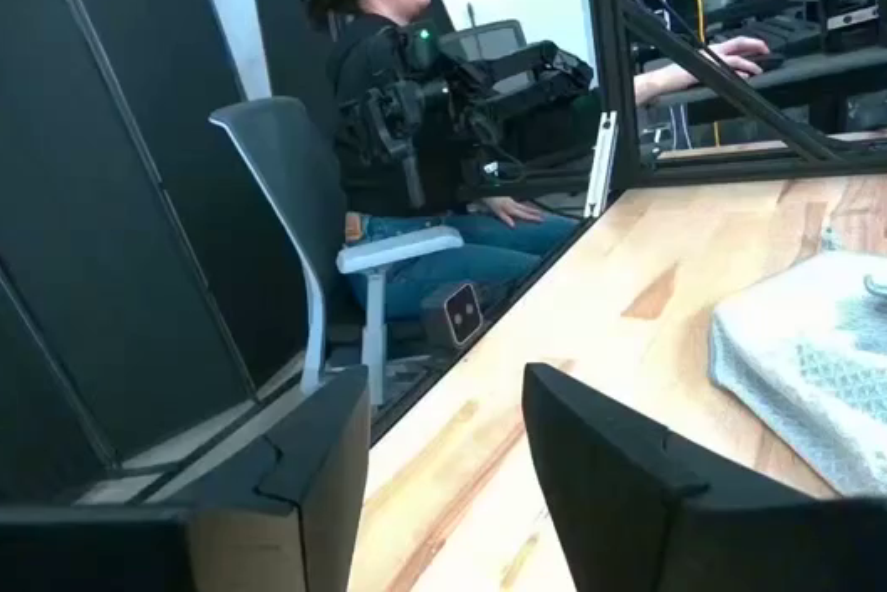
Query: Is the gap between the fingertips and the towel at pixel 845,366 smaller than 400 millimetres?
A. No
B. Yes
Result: B.
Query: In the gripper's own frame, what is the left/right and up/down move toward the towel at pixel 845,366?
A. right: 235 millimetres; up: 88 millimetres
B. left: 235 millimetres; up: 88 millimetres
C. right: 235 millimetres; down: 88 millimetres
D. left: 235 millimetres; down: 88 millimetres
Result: C.
